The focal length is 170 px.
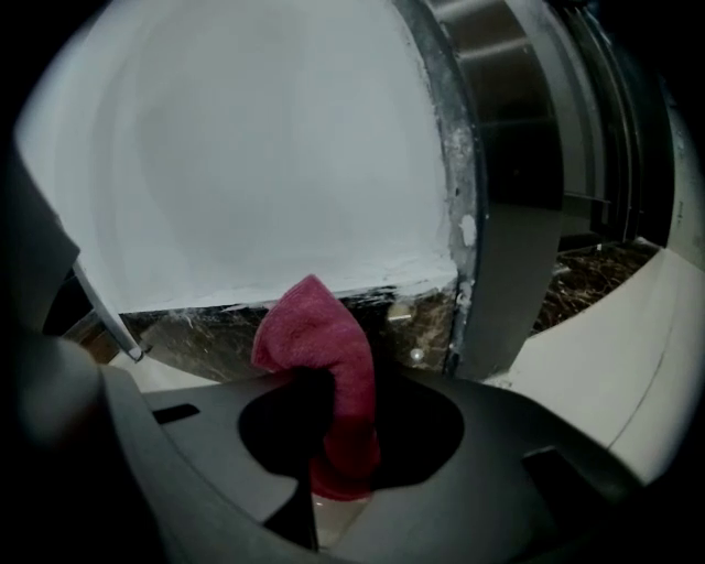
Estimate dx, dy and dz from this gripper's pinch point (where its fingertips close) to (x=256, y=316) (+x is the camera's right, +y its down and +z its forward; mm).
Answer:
(-63, -23, 2)

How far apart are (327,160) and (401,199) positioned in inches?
1.88

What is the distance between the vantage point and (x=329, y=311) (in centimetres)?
9.4

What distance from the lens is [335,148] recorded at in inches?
3.18

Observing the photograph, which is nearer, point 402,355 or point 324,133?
point 324,133

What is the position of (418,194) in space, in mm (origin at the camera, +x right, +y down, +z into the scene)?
(37, -45, 85)

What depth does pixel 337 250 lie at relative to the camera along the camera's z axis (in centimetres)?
9.6

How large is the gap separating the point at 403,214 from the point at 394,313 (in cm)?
5.9

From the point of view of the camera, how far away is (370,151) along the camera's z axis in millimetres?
80

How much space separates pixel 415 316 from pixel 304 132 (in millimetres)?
131

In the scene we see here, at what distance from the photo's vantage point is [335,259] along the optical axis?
0.321ft

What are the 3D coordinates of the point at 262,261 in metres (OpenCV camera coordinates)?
(-0.060, -0.009, 0.102)

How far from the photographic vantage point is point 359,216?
0.089 metres

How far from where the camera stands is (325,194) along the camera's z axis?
0.087 m

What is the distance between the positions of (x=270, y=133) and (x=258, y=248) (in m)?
0.074

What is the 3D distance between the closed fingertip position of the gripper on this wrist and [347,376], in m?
0.023

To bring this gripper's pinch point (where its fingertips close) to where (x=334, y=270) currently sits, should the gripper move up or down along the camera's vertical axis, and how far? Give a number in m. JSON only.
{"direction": "up", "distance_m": 0.056}

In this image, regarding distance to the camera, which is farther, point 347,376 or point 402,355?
point 402,355

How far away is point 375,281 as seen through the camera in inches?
3.80

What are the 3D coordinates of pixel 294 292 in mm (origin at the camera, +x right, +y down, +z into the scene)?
(-34, 10, 95)

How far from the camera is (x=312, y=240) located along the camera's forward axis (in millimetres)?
95

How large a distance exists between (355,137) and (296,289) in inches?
3.71

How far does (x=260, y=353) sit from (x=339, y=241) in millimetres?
88

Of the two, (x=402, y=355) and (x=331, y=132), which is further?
(x=402, y=355)

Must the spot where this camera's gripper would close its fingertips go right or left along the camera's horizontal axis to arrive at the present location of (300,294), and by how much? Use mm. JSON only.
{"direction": "left", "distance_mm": 24}
